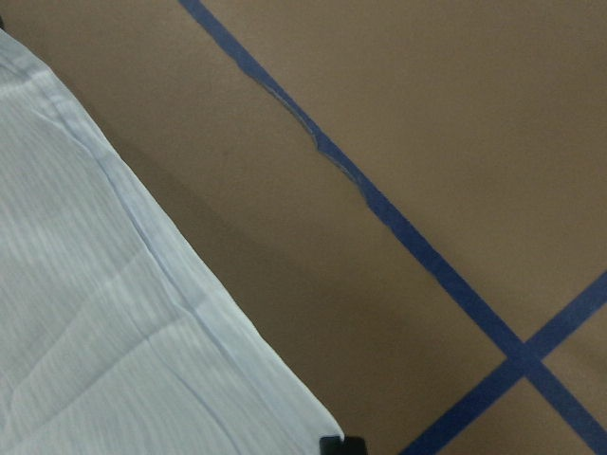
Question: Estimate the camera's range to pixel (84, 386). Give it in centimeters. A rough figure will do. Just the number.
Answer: 23

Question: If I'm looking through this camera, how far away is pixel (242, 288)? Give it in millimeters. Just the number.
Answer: 229

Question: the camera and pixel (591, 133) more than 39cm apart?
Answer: no

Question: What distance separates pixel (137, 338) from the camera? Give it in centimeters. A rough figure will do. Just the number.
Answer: 23

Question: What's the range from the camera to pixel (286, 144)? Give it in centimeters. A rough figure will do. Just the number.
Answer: 24

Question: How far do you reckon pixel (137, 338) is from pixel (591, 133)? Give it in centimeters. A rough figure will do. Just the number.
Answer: 25

